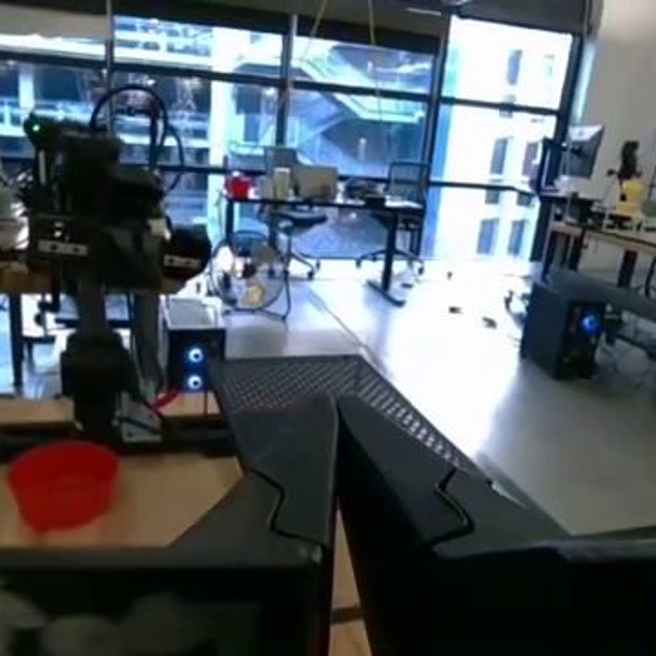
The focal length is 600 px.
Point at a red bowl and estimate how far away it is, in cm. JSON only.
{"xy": [62, 474], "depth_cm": 68.6}
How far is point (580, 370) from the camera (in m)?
3.555
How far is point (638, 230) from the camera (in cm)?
340.1
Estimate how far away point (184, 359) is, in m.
2.465
